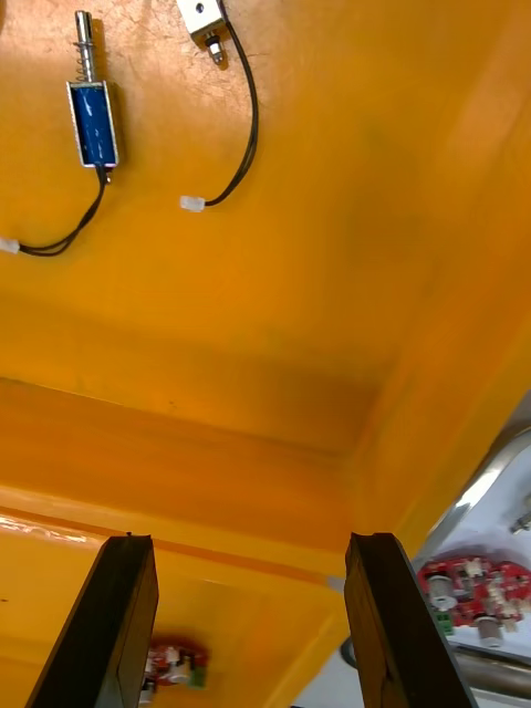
What depth does the camera see the surface at [169, 364] at? Report lengths in cm. No need to be exact. Format: JSON

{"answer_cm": 23}

Estimate the camera's range to the surface at [70, 304]. Report lengths in cm. No need to be exact. Format: JSON

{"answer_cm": 22}

The surface at [149, 206] from the surface at [336, 688], distance? Report lengths in cm. No need to be exact. Format: JSON

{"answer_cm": 45}

Which is the more distant of the surface at [17, 69] and the surface at [489, 464]? Format: JSON

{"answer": "surface at [489, 464]"}

